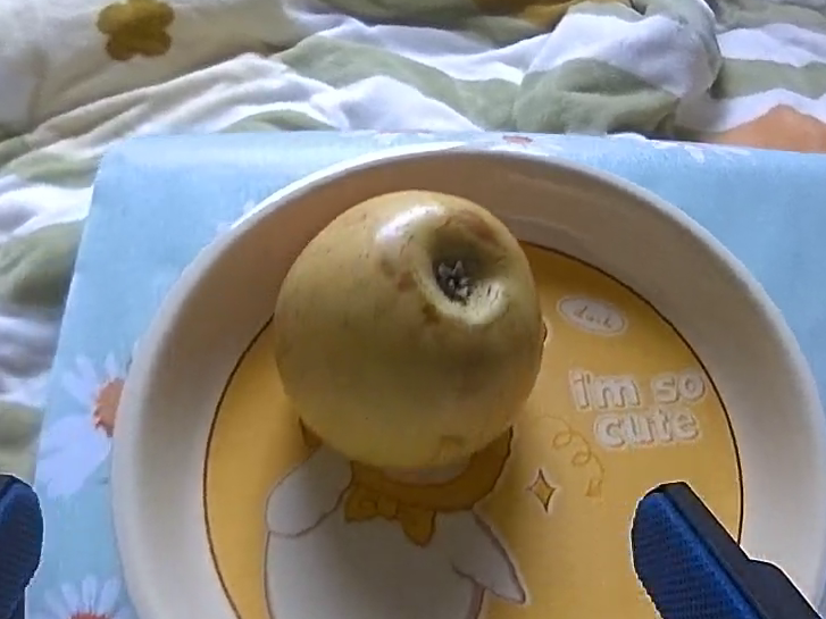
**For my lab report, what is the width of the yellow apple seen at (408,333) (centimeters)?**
I'd put it at 6.6 cm.

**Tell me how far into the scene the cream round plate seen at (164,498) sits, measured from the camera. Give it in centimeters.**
Depth: 17.2 cm.

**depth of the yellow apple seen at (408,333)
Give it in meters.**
0.153 m.

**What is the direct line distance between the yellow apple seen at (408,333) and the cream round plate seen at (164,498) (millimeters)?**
Estimated: 78 mm.

